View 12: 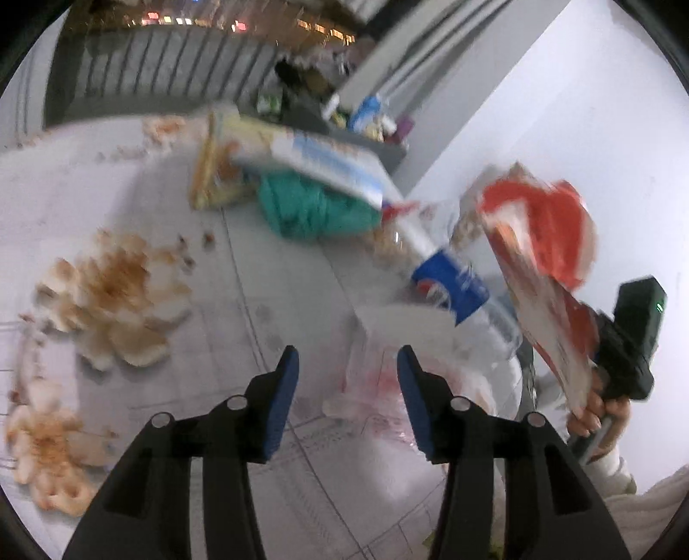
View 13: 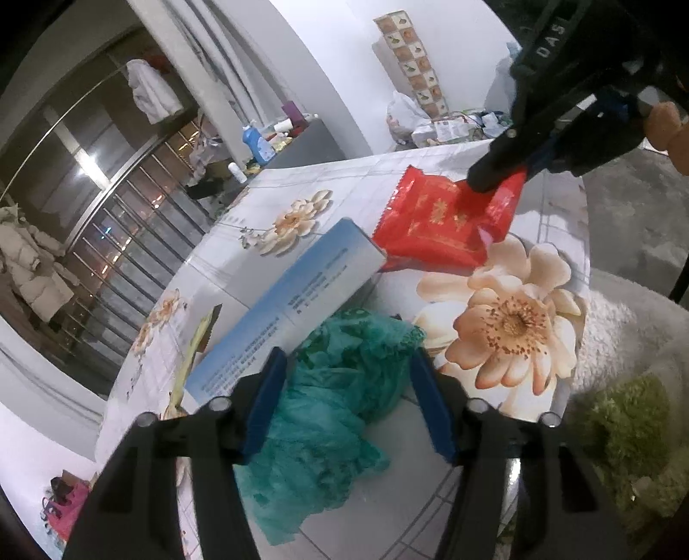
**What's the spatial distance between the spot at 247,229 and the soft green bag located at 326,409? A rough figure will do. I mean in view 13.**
34 centimetres

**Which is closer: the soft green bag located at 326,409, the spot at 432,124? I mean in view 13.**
the soft green bag located at 326,409

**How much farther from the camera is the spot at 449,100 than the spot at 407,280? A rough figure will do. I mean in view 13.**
106 centimetres

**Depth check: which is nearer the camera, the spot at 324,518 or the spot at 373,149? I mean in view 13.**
the spot at 324,518

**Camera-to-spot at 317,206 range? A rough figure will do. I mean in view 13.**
30 centimetres

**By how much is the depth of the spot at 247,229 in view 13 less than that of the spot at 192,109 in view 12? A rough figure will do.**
90 centimetres

